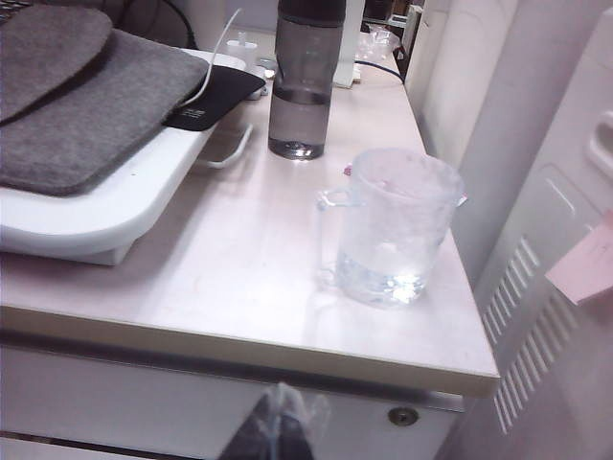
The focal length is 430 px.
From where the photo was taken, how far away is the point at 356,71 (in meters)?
0.840

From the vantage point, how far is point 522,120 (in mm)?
488

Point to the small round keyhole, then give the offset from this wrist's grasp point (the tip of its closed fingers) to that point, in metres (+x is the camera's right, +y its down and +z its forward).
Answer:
(403, 416), offset (0.080, 0.110, 0.253)

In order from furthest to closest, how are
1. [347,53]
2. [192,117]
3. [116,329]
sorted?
[347,53], [192,117], [116,329]

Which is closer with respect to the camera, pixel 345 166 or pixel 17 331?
pixel 17 331

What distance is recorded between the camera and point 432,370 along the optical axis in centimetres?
29.5

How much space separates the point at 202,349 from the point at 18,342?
148 mm

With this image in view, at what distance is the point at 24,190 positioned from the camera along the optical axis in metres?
0.293

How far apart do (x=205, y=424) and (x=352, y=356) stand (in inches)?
6.59

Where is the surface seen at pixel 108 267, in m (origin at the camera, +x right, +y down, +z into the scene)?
(-0.155, 0.027, 0.328)

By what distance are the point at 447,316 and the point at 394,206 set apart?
0.364 feet

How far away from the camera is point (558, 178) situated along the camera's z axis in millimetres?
432

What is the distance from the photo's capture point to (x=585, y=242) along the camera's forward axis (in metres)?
0.363

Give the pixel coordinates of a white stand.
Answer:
[104, 207]

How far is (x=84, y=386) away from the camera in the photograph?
359 mm

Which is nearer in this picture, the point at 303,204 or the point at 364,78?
the point at 303,204

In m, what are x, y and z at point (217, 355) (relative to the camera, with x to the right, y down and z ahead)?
(-0.067, 0.086, 0.301)

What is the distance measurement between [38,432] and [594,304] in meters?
0.513

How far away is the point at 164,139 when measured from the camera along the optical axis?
1.259 feet
